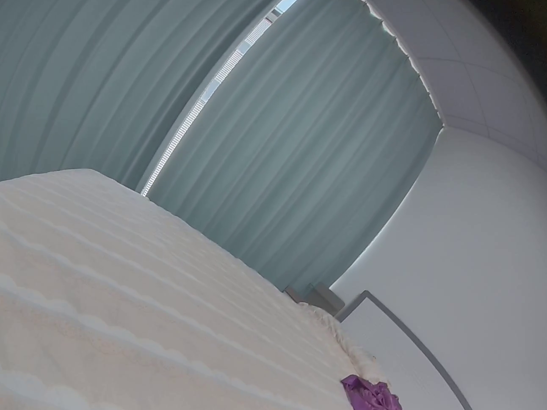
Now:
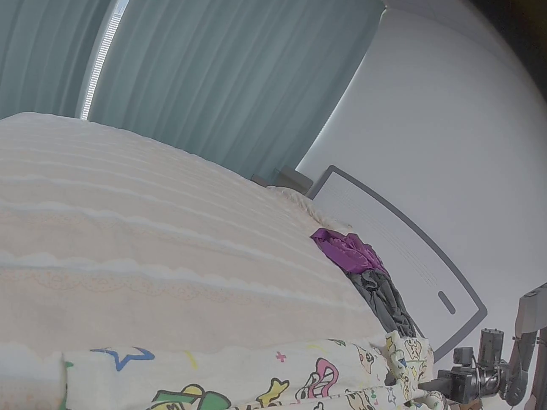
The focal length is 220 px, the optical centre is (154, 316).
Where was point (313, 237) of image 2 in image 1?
[344, 382]
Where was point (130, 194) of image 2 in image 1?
[179, 361]
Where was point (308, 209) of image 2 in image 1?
[337, 335]
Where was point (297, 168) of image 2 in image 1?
[331, 287]
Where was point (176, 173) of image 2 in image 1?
[227, 300]
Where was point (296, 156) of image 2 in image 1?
[332, 275]
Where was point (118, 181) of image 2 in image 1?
[167, 327]
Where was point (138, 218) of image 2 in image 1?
out of view
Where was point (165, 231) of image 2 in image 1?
out of view
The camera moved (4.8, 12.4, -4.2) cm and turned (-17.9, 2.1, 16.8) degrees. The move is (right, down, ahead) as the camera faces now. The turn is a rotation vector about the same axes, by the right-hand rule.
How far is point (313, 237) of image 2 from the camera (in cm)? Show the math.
Match in image 1: (344, 382)
Lens distortion: too large to triangulate
Estimated depth: about 61.6 cm
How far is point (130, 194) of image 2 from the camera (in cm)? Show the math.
Match in image 1: (179, 361)
Lens distortion: too large to triangulate
Estimated depth: about 25.5 cm
